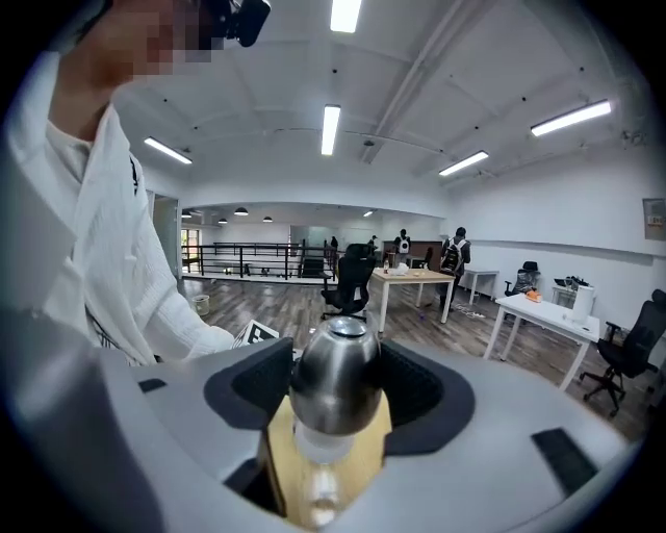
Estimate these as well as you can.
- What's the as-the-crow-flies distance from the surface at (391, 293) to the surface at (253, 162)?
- 4.92 metres
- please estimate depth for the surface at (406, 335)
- 1.85 metres
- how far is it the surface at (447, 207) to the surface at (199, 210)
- 8.67 metres
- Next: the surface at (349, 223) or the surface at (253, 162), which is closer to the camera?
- The surface at (253, 162)
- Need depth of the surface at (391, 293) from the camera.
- 3.66 metres
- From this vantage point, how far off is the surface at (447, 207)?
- 4.28 metres
